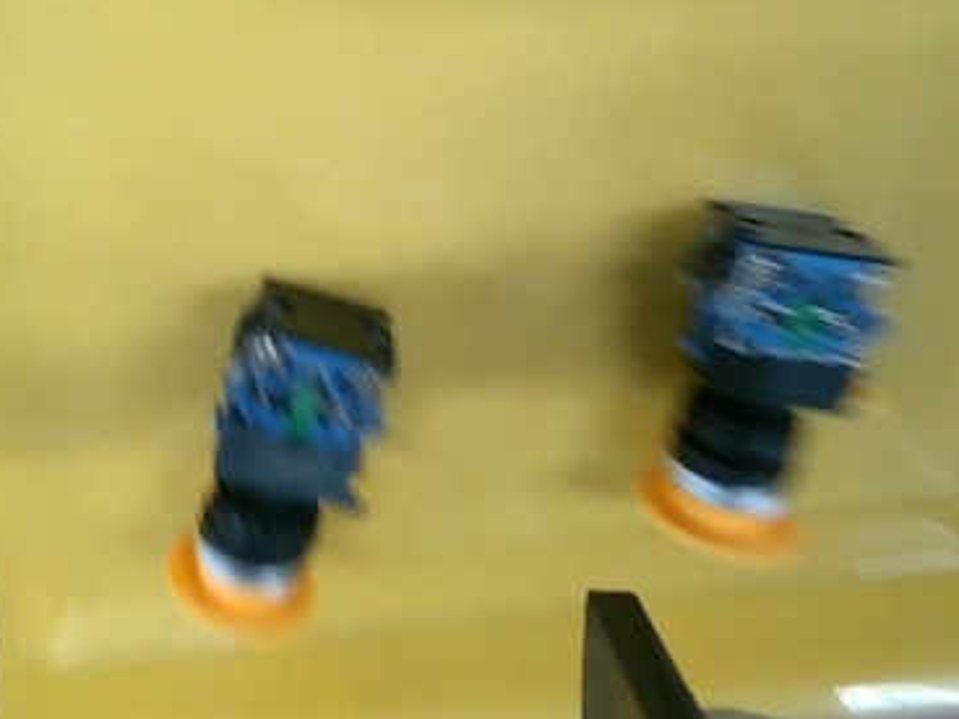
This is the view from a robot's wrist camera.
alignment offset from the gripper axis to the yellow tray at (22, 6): Left: 0.061 m and up: 0.104 m
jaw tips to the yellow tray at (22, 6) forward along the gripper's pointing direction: 0.062 m
